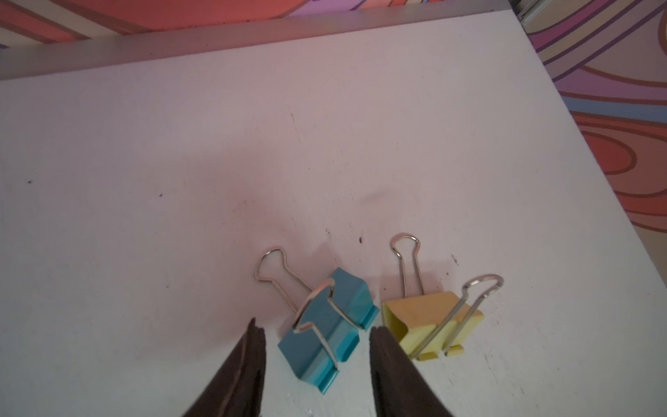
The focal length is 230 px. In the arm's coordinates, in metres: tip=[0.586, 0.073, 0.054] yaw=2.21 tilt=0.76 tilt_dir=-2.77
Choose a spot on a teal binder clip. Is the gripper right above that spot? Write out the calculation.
Teal binder clip: at (325, 336)
Going straight down, the gripper lands at: (316, 332)
Offset right in the picture ≈ 0.005 m
Offset up in the picture ≈ -0.001 m
Picture right, in the arm's axes = (cos(yaw), sin(yaw)) = (cos(2.21), sin(2.21)) = (-0.597, 0.803)
Picture up, in the arm's axes = (-sin(yaw), cos(yaw)) = (-0.803, -0.597)
Move = offset right · picture right + offset up · picture up = 0.005 · (-0.597, 0.803) + (-0.001) · (-0.803, -0.597) = (-0.002, 0.005) m
New position = tip + move = (0.586, 0.073) + (-0.002, 0.005) = (0.584, 0.078) m
Distance to move = √((-0.002)² + 0.005²) = 0.005 m
Lined up (within 0.02 m)? 0.005 < 0.02, so yes
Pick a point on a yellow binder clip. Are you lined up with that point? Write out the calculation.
Yellow binder clip: at (430, 321)
Going straight down, the gripper lands at: (316, 332)
Offset right in the picture ≈ 0.060 m
Offset up in the picture ≈ 0.003 m
Picture right, in the arm's axes = (cos(yaw), sin(yaw)) = (cos(2.21), sin(2.21)) = (-0.597, 0.803)
Picture up, in the arm's axes = (-sin(yaw), cos(yaw)) = (-0.803, -0.597)
Move = offset right · picture right + offset up · picture up = 0.060 · (-0.597, 0.803) + 0.003 · (-0.803, -0.597) = (-0.038, 0.046) m
New position = tip + move = (0.586, 0.073) + (-0.038, 0.046) = (0.548, 0.119) m
Distance to move = √((-0.038)² + 0.046²) = 0.060 m
Lined up (within 0.02 m)? 0.060 ≥ 0.02, so no
